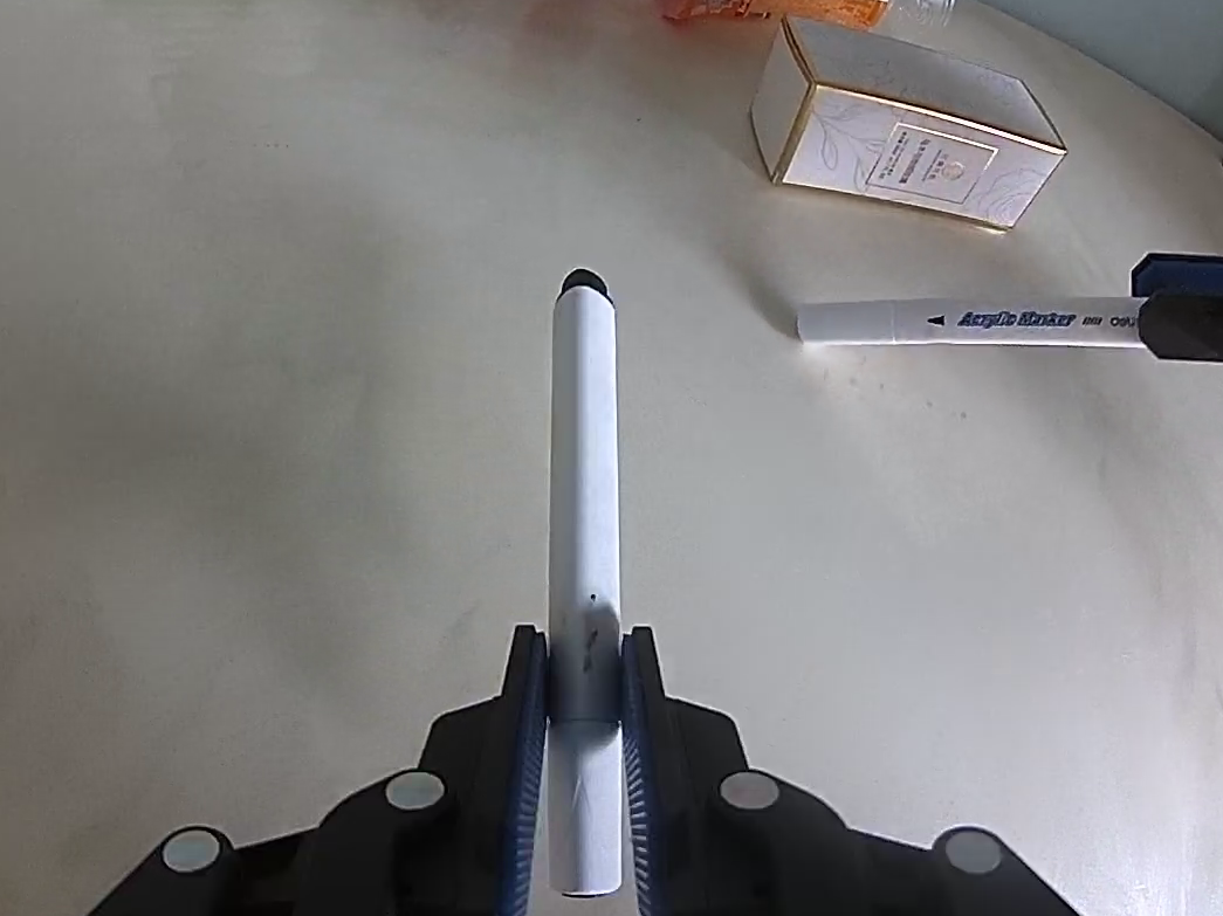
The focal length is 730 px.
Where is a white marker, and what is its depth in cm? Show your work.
Position in the image: (584, 507)
Edge pixels: (549, 585), (620, 583)
Span in pixels = √((620 − 549)² + (585 − 583)²) = 71 px
True span ≈ 1.3 cm
Distance = focal length × true span / span in pixels = 730 × 1.3 / 71 = 13.4 cm
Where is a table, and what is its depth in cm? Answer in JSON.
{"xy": [114, 460], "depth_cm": 19.6}
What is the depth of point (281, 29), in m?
0.298
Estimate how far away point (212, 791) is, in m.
0.163
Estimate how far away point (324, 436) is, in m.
0.208
